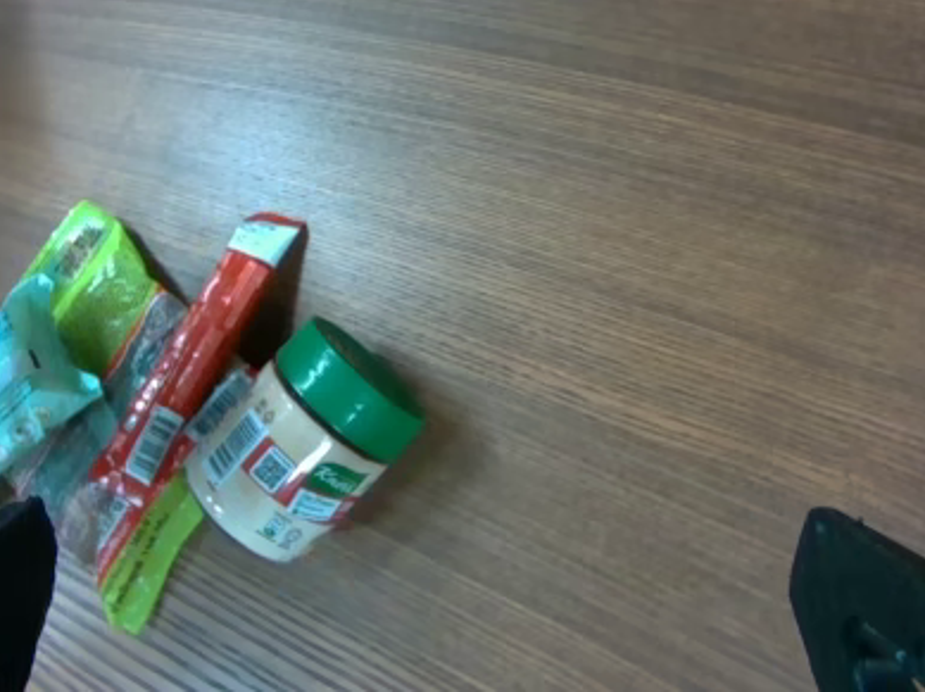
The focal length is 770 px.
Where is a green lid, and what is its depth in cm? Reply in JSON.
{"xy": [353, 393], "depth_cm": 29.7}
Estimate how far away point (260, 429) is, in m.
0.299
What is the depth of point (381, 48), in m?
0.412
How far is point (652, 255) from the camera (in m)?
0.338
